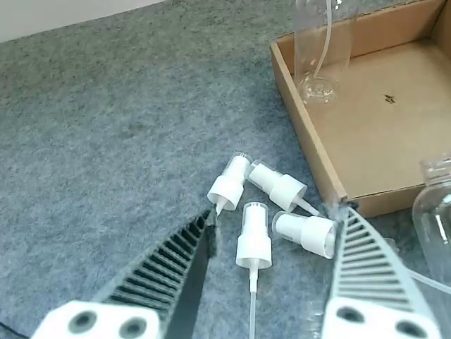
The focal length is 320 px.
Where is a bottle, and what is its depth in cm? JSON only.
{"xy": [323, 44], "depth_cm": 22.2}
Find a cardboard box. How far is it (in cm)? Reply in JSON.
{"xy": [365, 143], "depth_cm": 24.4}
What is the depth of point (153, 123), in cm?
29.6
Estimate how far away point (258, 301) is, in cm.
20.1
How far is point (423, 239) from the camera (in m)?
0.168
